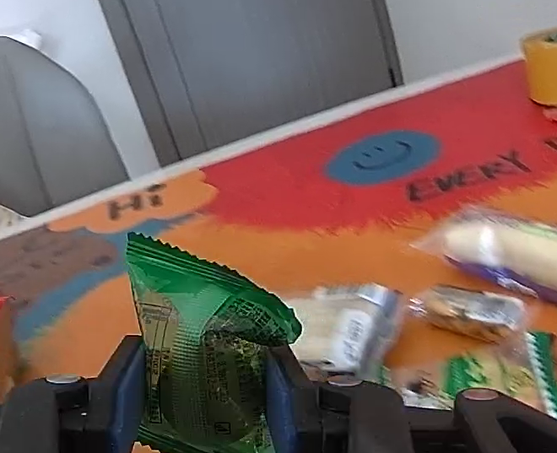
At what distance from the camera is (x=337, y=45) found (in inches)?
78.62

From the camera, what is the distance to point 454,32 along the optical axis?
60.75 inches

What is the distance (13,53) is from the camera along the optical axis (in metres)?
0.95

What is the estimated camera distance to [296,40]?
195.9cm

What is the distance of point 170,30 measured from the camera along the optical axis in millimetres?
1857

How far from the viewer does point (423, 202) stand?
1.375 feet

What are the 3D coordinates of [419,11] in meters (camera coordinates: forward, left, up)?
(1.714, -0.417, 0.611)

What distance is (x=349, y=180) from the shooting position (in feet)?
1.56

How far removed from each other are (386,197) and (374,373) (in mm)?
188

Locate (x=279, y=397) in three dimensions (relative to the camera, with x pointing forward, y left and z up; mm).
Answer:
(108, -1, -30)

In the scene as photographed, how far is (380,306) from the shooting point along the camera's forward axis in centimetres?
30.2

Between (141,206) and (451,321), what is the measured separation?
0.32m

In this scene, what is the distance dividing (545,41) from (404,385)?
0.36 m

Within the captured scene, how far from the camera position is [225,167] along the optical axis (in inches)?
22.11

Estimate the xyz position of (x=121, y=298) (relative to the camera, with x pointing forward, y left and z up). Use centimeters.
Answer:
(41.6, 10.5, -4.9)

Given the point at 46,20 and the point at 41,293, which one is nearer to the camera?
the point at 41,293

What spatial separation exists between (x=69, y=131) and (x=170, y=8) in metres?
1.00

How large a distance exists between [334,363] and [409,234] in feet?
0.45

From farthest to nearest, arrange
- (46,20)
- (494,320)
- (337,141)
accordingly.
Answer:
1. (46,20)
2. (337,141)
3. (494,320)

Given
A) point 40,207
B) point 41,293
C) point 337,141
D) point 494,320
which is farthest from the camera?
point 40,207

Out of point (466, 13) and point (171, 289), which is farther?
point (466, 13)

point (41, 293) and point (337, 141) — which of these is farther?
point (337, 141)
